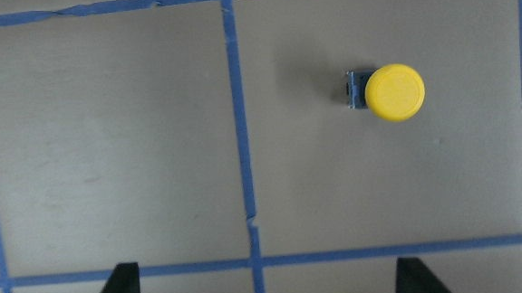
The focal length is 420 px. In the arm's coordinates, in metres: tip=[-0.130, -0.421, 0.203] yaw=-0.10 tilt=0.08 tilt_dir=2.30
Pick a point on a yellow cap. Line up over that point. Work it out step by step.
Yellow cap: pixel (396, 87)
Spot straight below the gripper: (261, 169)
Offset right in the image ≈ 0.091 m
Offset up in the image ≈ 0.068 m
Image right, in the arm's axes = (cos(yaw), sin(yaw)) = (cos(-0.10), sin(-0.10)) = (0.995, -0.100)
Image up, in the arm's axes = (-sin(yaw), cos(yaw)) = (0.100, 0.995)
Move = offset right × image right + offset up × image up = 0.091 × (0.995, -0.100) + 0.068 × (0.100, 0.995) = (0.097, 0.059) m
New position = tip + move = (-0.130, -0.421) + (0.097, 0.059) = (-0.033, -0.362) m
Distance to move = √(0.097² + 0.059²) = 0.114 m
Already lined up (within 0.02 m)? 0.114 ≥ 0.02, so no
